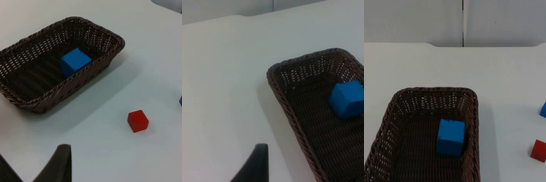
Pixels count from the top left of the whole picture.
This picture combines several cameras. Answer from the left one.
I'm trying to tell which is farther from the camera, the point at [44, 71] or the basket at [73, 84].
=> the point at [44, 71]
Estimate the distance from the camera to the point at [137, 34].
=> 67.5cm
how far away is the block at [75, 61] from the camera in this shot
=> 49.7cm
